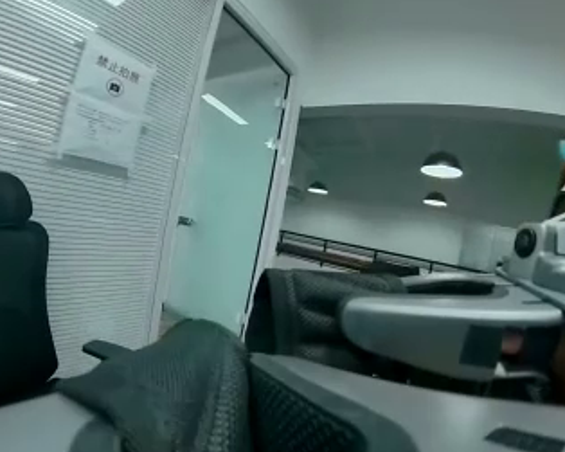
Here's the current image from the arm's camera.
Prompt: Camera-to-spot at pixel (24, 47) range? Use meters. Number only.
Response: 0.52

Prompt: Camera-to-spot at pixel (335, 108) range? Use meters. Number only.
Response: 1.97

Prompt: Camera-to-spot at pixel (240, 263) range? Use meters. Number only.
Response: 1.88

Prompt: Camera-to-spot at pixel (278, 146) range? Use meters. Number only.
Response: 1.97

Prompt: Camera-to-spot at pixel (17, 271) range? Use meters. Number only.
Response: 0.57

